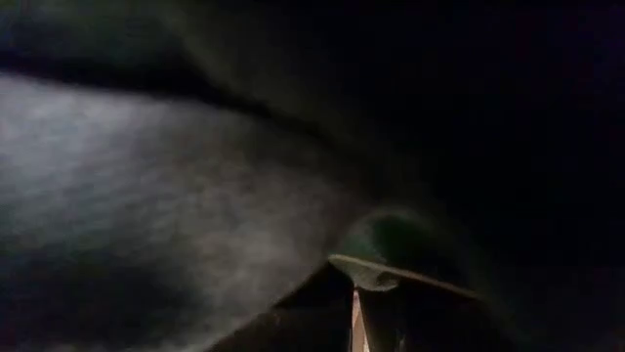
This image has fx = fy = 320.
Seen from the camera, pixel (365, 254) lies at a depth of 5cm.
